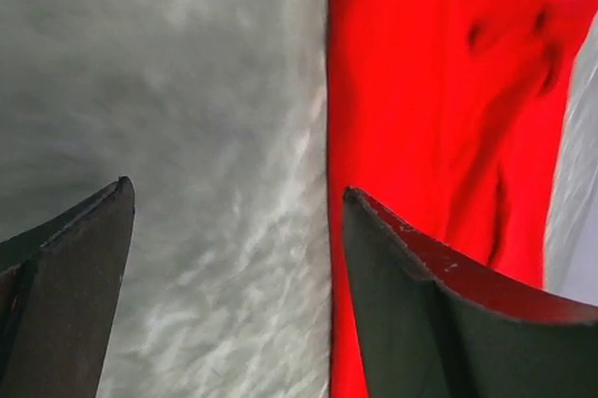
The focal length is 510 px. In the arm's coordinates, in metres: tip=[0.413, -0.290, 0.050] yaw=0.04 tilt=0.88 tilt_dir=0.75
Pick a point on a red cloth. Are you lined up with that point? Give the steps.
Red cloth: pixel (453, 54)
Spot straight below the gripper: (176, 163)
Gap right in the image ≈ 0.156 m
Gap up in the image ≈ 0.020 m
Image right, in the arm's axes = (cos(yaw), sin(yaw)) = (cos(0.04), sin(0.04)) = (0.999, 0.040)
Image up, in the arm's axes = (-sin(yaw), cos(yaw)) = (-0.040, 0.999)
Move = gap right × image right + gap up × image up = 0.156 × (0.999, 0.040) + 0.020 × (-0.040, 0.999) = (0.155, 0.026) m
New position = tip + move = (0.413, -0.290) + (0.155, 0.026) = (0.568, -0.264) m
Length of the move = √(0.155² + 0.026²) = 0.157 m
Lined up (within 0.02 m)? 0.157 ≥ 0.02, so no
